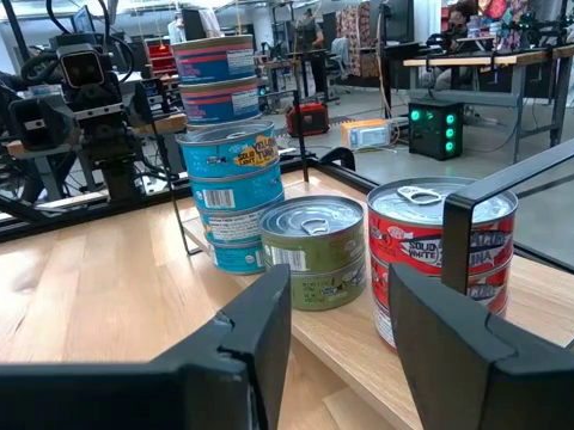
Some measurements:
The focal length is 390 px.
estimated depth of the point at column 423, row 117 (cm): 352
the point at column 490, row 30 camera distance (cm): 304
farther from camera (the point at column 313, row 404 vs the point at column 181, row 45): point at column 181, row 45
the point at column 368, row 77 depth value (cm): 479
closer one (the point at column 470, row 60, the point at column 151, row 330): point at column 151, row 330
